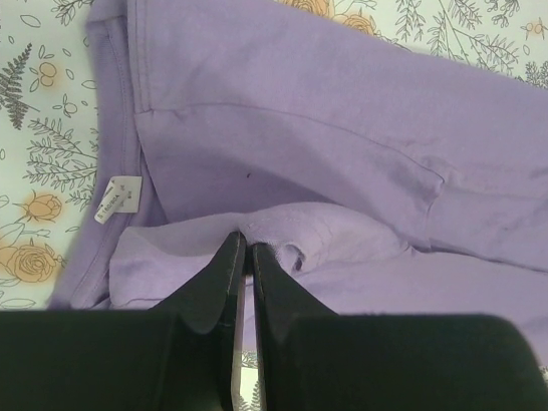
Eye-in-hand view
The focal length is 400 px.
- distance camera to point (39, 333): 3.2 cm
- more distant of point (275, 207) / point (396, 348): point (275, 207)
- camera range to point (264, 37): 24.8 cm
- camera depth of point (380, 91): 28.6 cm
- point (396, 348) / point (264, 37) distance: 24.7 cm
